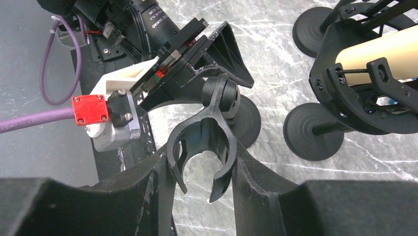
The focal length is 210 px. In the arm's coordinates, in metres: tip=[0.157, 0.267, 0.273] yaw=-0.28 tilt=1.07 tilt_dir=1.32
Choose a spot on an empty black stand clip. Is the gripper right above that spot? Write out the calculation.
Empty black stand clip: at (201, 147)
Going straight down, the gripper lands at: (204, 143)
Gap right in the picture ≈ -0.001 m
Gap up in the picture ≈ -0.003 m
Picture right, in the arm's axes = (cos(yaw), sin(yaw)) = (cos(-0.28), sin(-0.28)) = (0.961, -0.276)
Picture up, in the arm's axes = (-sin(yaw), cos(yaw)) = (0.276, 0.961)
Move = gap right · picture right + gap up · picture up = -0.001 · (0.961, -0.276) + (-0.003) · (0.276, 0.961) = (-0.002, -0.003) m
New position = tip + move = (0.157, 0.267) + (-0.002, -0.003) = (0.155, 0.264) m
Distance to move = √((-0.002)² + (-0.003)²) = 0.004 m
Lined up (within 0.02 m)? 0.004 < 0.02, so yes
